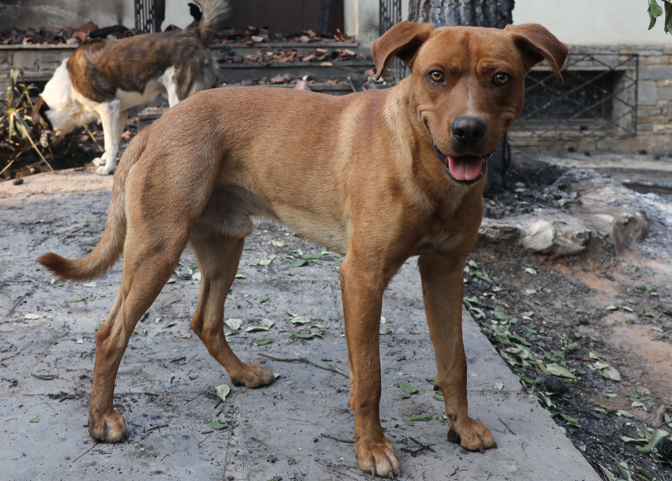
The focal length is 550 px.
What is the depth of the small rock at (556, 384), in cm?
334.8
